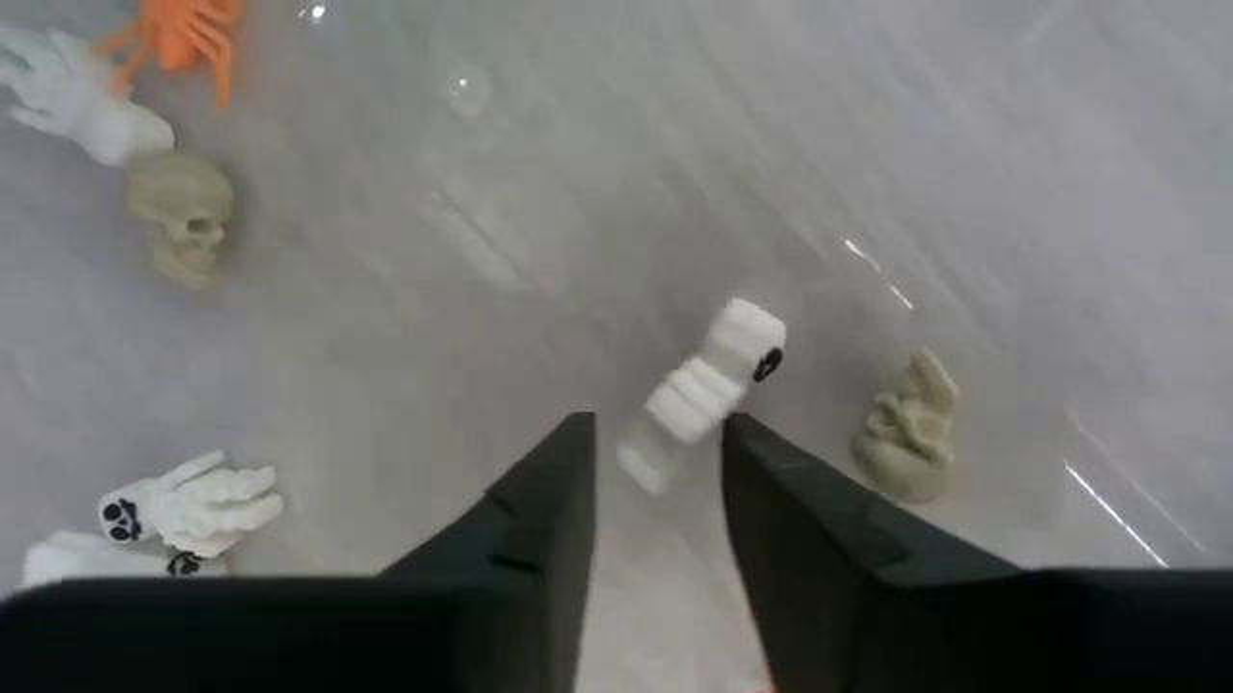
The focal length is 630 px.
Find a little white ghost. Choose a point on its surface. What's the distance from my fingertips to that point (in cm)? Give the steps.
Where the fingertips would meet: pixel (672, 450), depth ~ 10.9 cm
Little white ghost: pixel (704, 391), depth ~ 10.1 cm
Forward = object depth - fingertip depth = 10.1 - 10.9 = -0.8 cm
Right of the fingertips ~ 0.4 cm
Down from the fingertips ~ -1.1 cm
Distance = sqrt(forward**2 + right**2 + down**2) = sqrt((-0.8)**2 + 0.4**2 + (-1.1)**2) = 1.4 cm
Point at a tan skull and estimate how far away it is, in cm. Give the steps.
Pixel: (910, 428)
Opposite edges: (863, 423), (953, 429)
Size in the image = sqrt((953 - 863)**2 + (429 - 423)**2) = 90 px
Physical size ~ 1.4 cm
Depth = focal length * physical size / size in the image = 630 * 1.4 / 90 = 9.8 cm
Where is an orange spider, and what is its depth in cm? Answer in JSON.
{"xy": [189, 29], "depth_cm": 11.5}
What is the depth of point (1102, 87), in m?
0.095
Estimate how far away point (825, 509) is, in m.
0.072
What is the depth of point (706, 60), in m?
0.104
